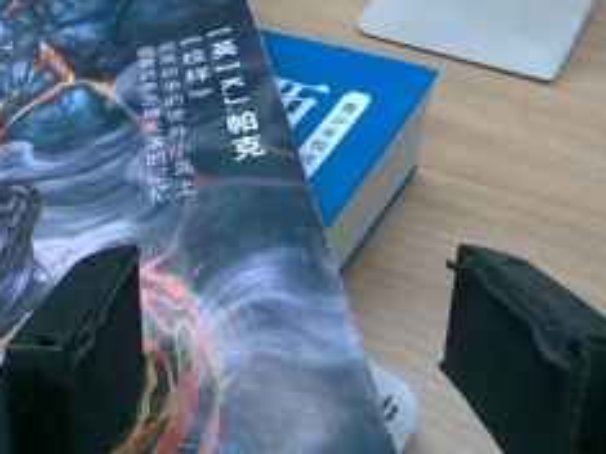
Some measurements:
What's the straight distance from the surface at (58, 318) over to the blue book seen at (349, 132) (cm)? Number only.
10.0
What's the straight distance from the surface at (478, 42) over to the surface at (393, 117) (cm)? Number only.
10.1
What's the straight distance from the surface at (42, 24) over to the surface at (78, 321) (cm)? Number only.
14.8
